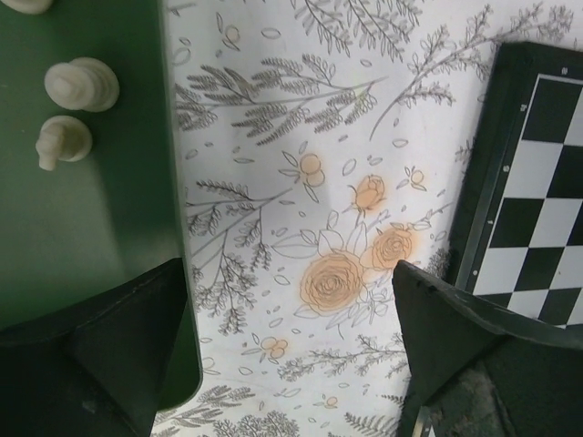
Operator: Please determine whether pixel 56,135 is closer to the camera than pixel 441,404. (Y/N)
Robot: N.
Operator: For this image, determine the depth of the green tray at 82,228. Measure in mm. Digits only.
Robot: 155
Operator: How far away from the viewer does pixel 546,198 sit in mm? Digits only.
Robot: 208
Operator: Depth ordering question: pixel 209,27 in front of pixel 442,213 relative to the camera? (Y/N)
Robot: Y.
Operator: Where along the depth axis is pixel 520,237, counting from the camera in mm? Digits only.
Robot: 213
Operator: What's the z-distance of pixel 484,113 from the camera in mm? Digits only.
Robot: 193
